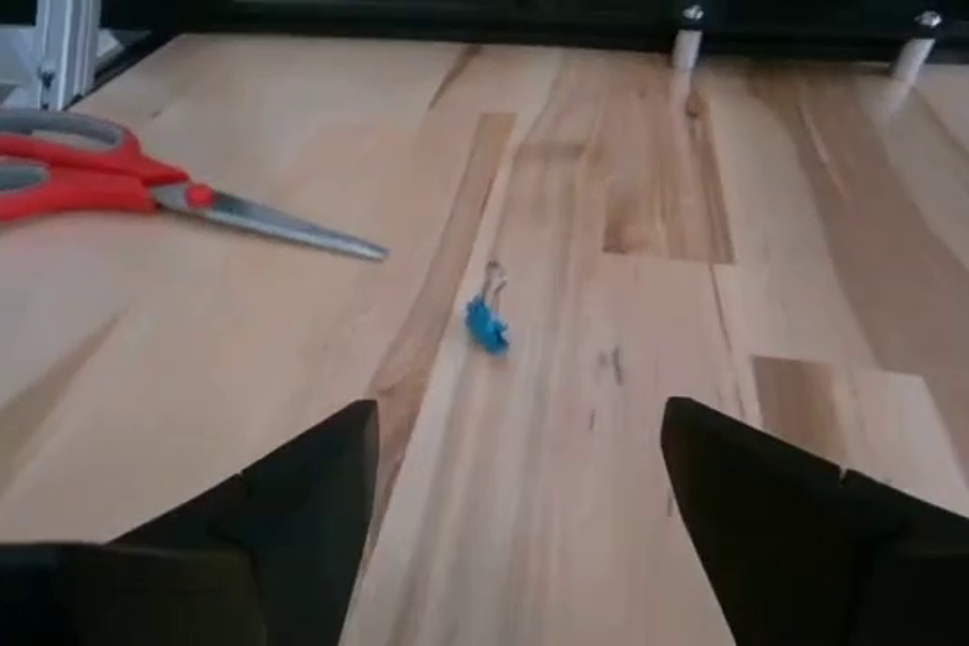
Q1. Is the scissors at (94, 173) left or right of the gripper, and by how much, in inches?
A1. 6.2 inches left

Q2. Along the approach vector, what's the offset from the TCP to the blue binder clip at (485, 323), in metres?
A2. about 0.062 metres

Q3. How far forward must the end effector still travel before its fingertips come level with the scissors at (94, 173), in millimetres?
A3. about 135 millimetres

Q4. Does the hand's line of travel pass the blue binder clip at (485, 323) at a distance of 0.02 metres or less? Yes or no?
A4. yes

